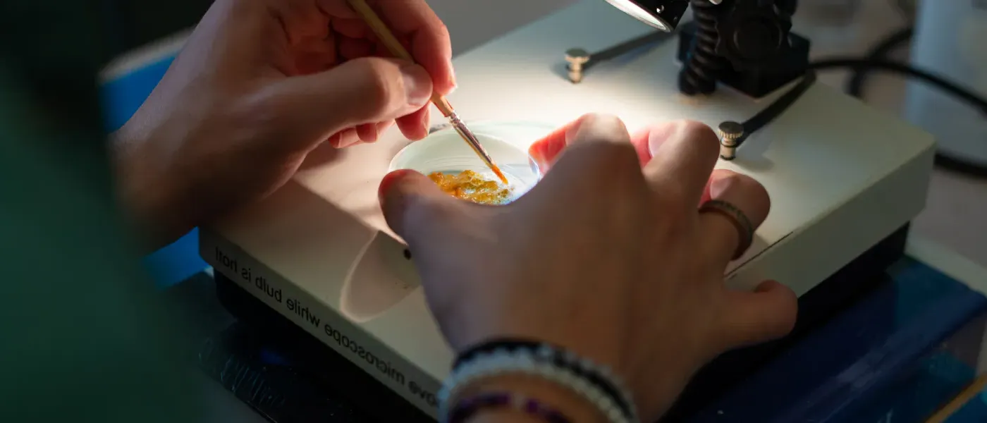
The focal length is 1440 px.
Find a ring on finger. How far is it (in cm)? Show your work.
Position in the image: (734, 220)
Edges: (713, 200), (750, 244)
Size in the image = sqrt((750 - 713)^2 + (244 - 200)^2) = 57 px
Actual size ≈ 2.0 cm
Distance from the camera = focal length * actual size / size in the image = 1440 * 2.0 / 57 = 50.5 cm
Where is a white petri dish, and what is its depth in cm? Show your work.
Position in the image: (468, 160)
Edges: (397, 154), (537, 166)
Size in the image = sqrt((537 - 397)^2 + (166 - 154)^2) = 141 px
Actual size ≈ 5.8 cm
Distance from the camera = focal length * actual size / size in the image = 1440 * 5.8 / 141 = 59.2 cm
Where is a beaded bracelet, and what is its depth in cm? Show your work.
Position in the image: (560, 362)
Edges: (468, 348), (628, 391)
Size in the image = sqrt((628 - 468)^2 + (391 - 348)^2) = 166 px
Actual size ≈ 4.9 cm
Distance from the camera = focal length * actual size / size in the image = 1440 * 4.9 / 166 = 42.5 cm
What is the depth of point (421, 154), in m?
0.59
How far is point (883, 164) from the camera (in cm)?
55.9
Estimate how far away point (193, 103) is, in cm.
53.4
